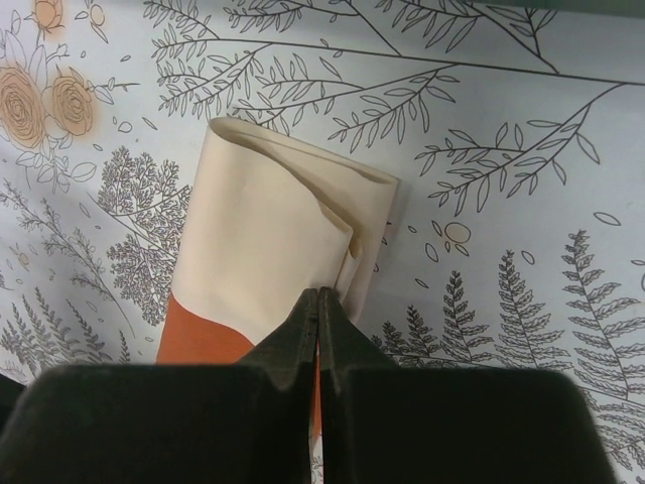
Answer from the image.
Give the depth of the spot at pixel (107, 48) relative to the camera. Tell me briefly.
Close to 163 mm.

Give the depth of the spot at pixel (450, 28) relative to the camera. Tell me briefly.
Close to 110 mm.

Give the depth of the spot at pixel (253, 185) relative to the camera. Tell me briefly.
Close to 144 mm.

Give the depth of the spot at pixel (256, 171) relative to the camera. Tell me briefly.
Close to 142 mm.

